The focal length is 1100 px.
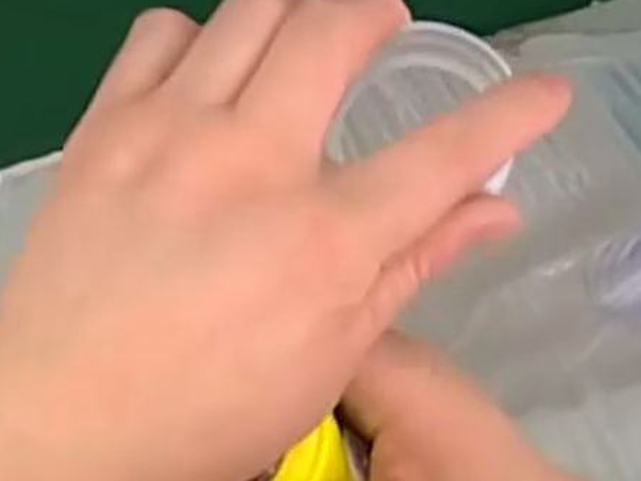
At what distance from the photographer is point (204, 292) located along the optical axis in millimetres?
232

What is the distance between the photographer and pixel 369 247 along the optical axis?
0.24 metres

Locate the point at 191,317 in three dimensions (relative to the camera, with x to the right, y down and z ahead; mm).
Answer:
(-26, 16, 231)

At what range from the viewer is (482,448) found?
291 millimetres

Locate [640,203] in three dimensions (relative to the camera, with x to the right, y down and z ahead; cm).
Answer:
(14.2, -1.6, 47.7)

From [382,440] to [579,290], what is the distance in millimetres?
196

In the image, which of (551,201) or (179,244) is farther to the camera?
(551,201)

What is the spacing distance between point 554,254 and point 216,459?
0.26 meters

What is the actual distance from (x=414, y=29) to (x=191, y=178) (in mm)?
86

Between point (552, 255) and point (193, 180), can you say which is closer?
point (193, 180)

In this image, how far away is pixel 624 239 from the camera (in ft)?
1.53

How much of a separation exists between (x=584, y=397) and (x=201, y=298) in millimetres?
253

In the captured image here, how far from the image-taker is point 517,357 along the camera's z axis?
0.45 m

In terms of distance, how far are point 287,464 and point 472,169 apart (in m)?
0.08

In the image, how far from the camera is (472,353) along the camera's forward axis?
0.45 metres

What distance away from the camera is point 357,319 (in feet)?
0.82

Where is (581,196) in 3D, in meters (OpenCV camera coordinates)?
(0.117, -0.020, 0.482)

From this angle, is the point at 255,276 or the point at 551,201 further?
the point at 551,201

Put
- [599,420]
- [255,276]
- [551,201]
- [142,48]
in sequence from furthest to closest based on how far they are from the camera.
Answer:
[551,201], [599,420], [142,48], [255,276]

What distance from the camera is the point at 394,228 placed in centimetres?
24.3

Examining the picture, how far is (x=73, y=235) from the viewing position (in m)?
0.25

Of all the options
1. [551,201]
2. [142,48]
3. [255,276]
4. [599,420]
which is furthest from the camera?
[551,201]

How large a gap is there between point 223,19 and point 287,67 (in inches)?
0.83
